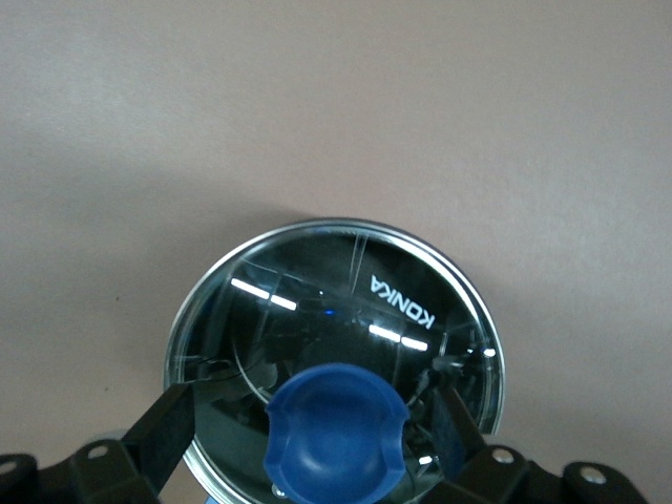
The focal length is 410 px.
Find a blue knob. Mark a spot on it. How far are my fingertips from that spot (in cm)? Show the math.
Where the fingertips would meet: pixel (313, 410), depth ≈ 16.4 cm
Blue knob: pixel (336, 436), depth ≈ 16.0 cm
Ahead = object depth - fingertip depth = 16.0 - 16.4 = -0.4 cm
Right of the fingertips ≈ 0.9 cm
Down from the fingertips ≈ 0.9 cm
Distance = sqrt(ahead^2 + right^2 + down^2) = sqrt((-0.4)^2 + 0.9^2 + 0.9^2) = 1.3 cm
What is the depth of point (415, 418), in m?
0.220
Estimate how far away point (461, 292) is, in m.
0.205
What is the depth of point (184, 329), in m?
0.203
